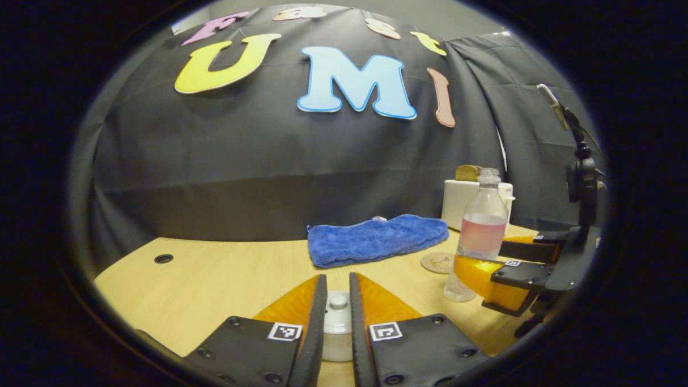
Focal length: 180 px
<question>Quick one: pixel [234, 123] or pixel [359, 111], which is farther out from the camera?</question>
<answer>pixel [359, 111]</answer>
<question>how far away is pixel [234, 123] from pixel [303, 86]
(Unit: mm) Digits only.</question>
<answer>226</answer>
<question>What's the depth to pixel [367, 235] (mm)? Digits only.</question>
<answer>428</answer>
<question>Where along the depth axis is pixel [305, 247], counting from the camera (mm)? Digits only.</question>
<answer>421</answer>
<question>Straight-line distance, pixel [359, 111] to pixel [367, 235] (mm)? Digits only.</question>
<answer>396</answer>
